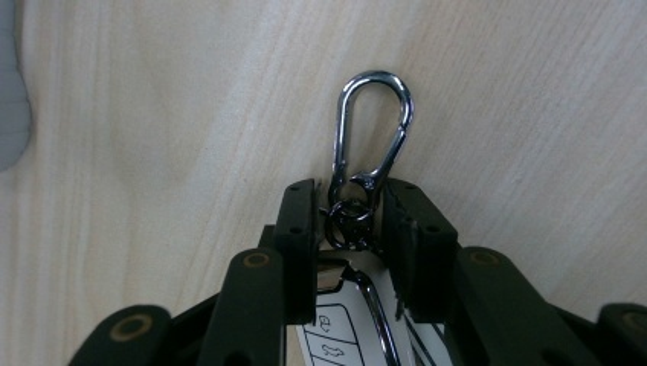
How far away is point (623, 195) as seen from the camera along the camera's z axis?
10.0 centimetres

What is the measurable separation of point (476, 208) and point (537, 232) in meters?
0.022

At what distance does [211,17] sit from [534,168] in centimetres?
10.7

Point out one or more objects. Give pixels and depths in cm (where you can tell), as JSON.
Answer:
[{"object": "chrome carabiner clip", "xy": [374, 121], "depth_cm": 10.1}, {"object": "white key fob", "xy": [344, 336]}]

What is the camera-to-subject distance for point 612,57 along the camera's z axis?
0.293ft

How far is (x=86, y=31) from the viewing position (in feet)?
0.334

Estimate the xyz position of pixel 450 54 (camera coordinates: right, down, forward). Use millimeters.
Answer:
(36, -37, 93)

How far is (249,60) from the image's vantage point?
9.9 cm

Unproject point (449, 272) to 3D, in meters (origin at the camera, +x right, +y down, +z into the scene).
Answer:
(0.027, 0.019, 0.070)

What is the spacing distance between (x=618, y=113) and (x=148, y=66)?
0.460 feet

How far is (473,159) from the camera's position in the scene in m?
0.102

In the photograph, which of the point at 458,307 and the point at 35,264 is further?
the point at 35,264

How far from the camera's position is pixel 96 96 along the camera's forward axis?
0.108 m

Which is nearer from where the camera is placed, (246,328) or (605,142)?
(246,328)

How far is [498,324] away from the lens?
52 mm

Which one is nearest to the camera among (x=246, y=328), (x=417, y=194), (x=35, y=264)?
(x=246, y=328)

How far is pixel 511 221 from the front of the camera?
107mm

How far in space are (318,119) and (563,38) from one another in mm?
71
